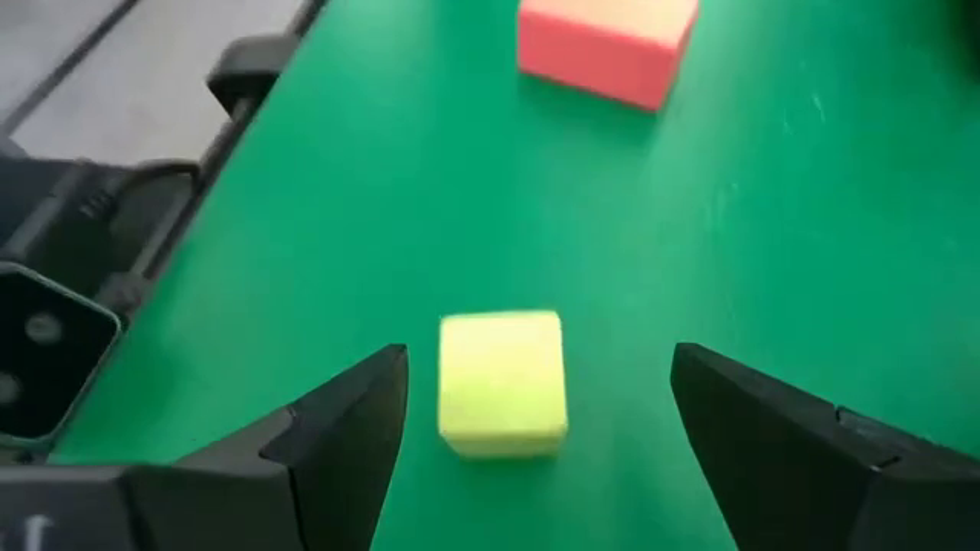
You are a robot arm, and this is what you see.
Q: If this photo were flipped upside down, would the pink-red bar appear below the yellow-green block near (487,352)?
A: yes
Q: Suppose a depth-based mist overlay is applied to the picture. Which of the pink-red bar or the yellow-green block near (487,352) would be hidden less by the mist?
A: the yellow-green block
